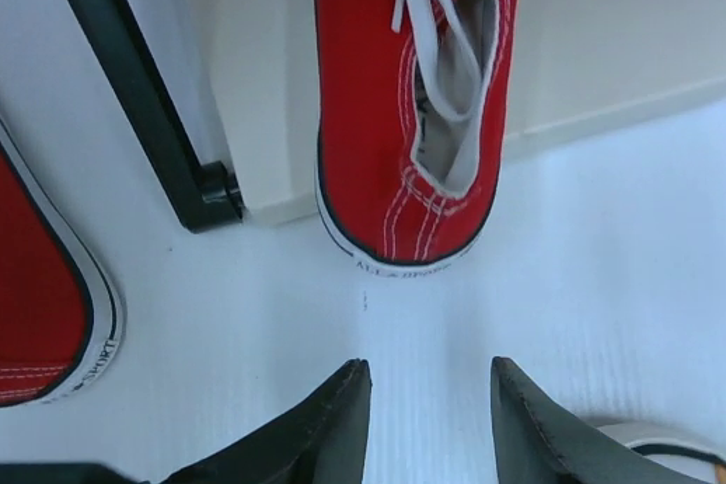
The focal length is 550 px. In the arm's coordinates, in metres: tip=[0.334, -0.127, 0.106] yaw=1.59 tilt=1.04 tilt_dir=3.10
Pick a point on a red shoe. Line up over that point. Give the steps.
Red shoe: at (411, 105)
Going straight down, the gripper lands at: (409, 381)
Offset right in the picture: about -0.005 m
Offset up in the picture: about 0.078 m
Picture right, in the arm's axes = (cos(yaw), sin(yaw)) = (cos(1.59), sin(1.59)) = (-0.019, 1.000)
Picture up, in the arm's axes = (-sin(yaw), cos(yaw)) = (-1.000, -0.019)
Move = offset right * picture right + offset up * picture up = -0.005 * (-0.019, 1.000) + 0.078 * (-1.000, -0.019) = (-0.078, -0.006) m
New position = tip + move = (0.334, -0.127) + (-0.078, -0.006) = (0.256, -0.133) m
Length of the move = sqrt((-0.078)^2 + (-0.006)^2) = 0.078 m
Already lined up (within 0.02 m)? 0.078 >= 0.02, so no
